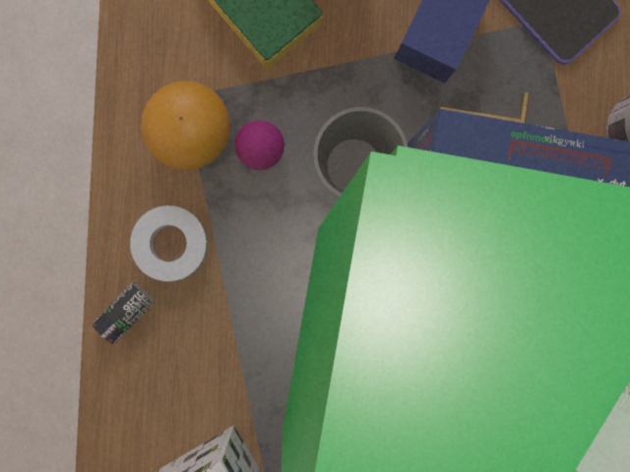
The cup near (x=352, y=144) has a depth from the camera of 0.769 metres.
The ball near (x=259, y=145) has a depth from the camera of 0.728 metres.
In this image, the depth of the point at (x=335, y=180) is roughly 0.767 metres.
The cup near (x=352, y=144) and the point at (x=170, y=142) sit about 0.163 metres from each other.
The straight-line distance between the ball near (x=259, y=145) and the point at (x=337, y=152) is 0.077 metres.
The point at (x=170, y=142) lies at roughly 0.704 metres from the camera.
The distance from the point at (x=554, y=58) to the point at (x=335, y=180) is 0.223 metres.
